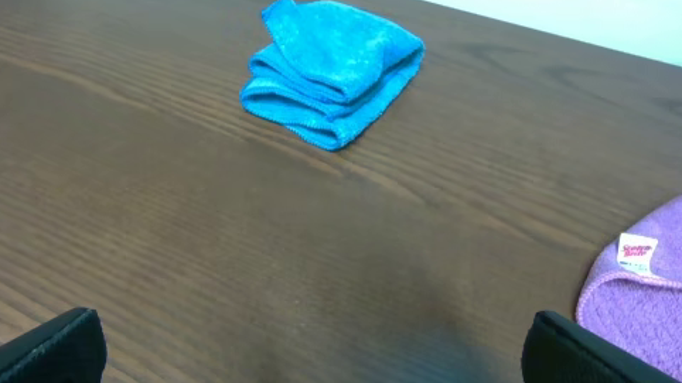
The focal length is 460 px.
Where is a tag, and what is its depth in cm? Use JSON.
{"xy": [636, 246], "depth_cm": 30.0}
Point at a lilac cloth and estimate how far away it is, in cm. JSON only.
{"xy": [679, 317], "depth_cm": 27.4}
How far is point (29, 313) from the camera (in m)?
0.239
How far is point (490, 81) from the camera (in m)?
0.453
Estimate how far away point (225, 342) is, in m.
0.237
